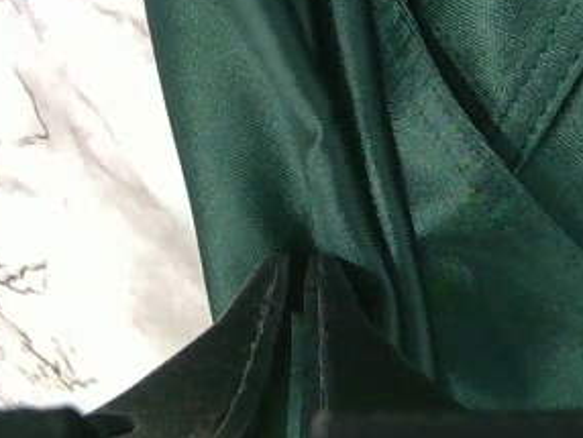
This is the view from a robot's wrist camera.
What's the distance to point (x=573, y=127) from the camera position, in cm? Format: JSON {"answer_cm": 12.0}
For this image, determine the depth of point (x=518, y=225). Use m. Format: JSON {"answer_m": 0.129}
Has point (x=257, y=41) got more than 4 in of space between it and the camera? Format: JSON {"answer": true}
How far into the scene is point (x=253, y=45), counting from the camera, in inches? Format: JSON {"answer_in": 5.5}
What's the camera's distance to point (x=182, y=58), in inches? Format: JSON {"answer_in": 5.9}
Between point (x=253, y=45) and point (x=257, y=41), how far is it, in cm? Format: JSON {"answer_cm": 0.2}
